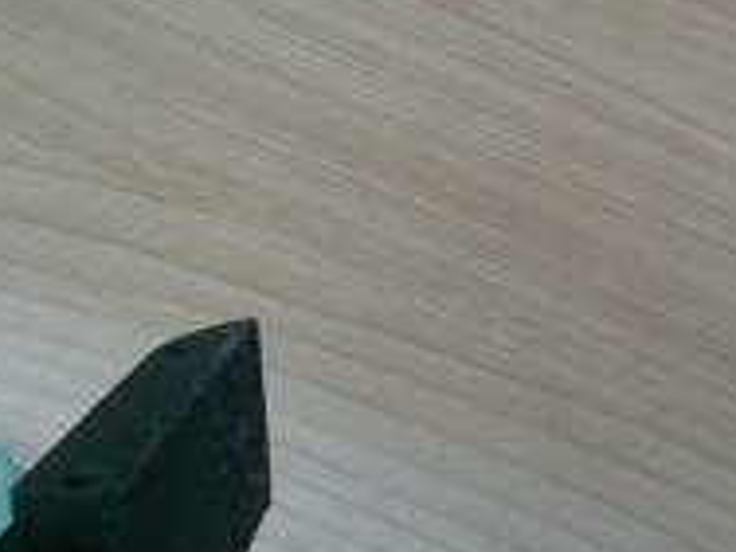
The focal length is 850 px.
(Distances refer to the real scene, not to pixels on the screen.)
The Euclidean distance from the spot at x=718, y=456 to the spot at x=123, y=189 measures 135 mm.
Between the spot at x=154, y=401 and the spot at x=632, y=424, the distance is 109 mm.
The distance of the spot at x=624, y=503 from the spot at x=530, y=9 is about 139 mm.
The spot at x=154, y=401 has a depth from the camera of 79 mm.
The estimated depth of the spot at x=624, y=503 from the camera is 151 mm.
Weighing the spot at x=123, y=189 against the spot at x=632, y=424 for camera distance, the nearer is the spot at x=632, y=424.
